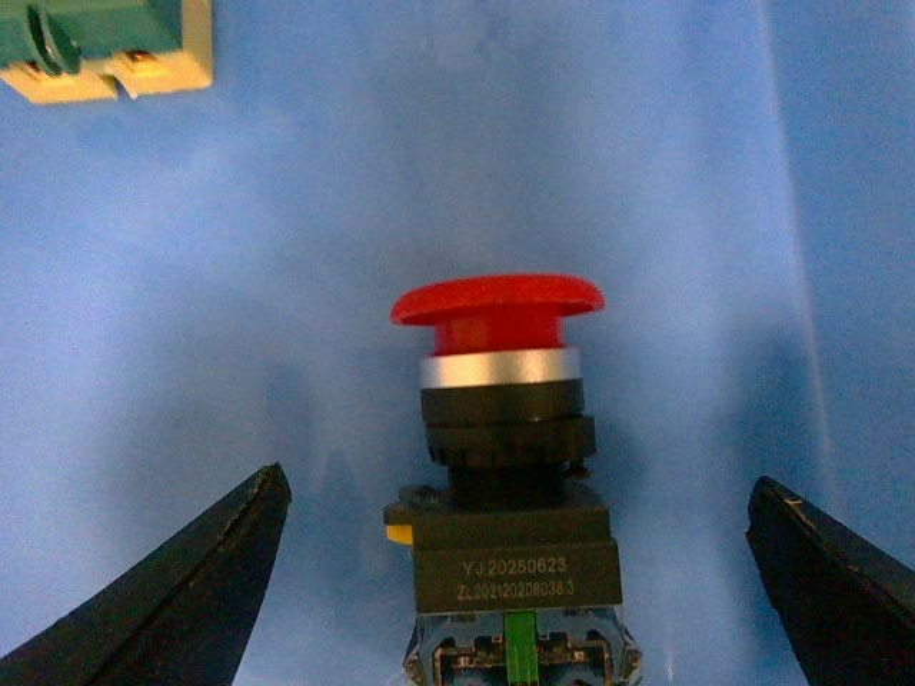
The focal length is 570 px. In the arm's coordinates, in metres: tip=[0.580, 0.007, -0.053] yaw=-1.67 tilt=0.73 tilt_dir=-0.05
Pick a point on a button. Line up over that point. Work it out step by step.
Button: pixel (499, 359)
Spot straight below the gripper: (507, 471)
Gap right in the image ≈ -0.002 m
Gap up in the image ≈ 0.018 m
Image right, in the arm's axes = (cos(yaw), sin(yaw)) = (cos(-1.67), sin(-1.67)) = (-0.099, -0.995)
Image up, in the arm's axes = (-sin(yaw), cos(yaw)) = (0.995, -0.099)
Move = gap right × image right + gap up × image up = -0.002 × (-0.099, -0.995) + 0.018 × (0.995, -0.099) = (0.018, 0.000) m
Target = tip + move = (0.580, 0.007) + (0.018, 0.000) = (0.598, 0.007) m
Length of the move = √(0.018² + 0.000²) = 0.018 m
Lined up before the move (within 0.02 m)? 0.018 < 0.02, so yes
